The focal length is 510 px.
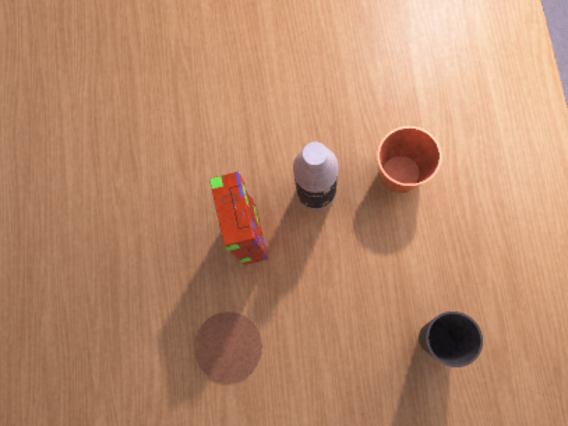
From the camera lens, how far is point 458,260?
2.476ft

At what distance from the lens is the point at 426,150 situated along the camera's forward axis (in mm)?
745

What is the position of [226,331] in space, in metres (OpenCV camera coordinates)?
(-0.086, 0.177, 0.750)

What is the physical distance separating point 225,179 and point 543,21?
583 mm

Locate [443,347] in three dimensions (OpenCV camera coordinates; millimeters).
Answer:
(225, 191, 724)

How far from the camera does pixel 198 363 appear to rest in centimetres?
74.1

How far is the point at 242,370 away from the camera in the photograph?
28.92 inches

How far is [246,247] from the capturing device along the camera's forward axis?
651 millimetres

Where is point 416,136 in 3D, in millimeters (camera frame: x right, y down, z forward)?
(187, -108, 736)

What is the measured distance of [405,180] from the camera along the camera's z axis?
784mm

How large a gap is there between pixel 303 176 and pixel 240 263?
191mm

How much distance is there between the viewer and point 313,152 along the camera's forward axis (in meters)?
0.629

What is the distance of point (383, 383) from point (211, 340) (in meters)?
0.257

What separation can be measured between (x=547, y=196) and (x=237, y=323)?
1.624 feet

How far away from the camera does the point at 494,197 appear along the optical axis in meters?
0.773

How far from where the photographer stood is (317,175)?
653 mm
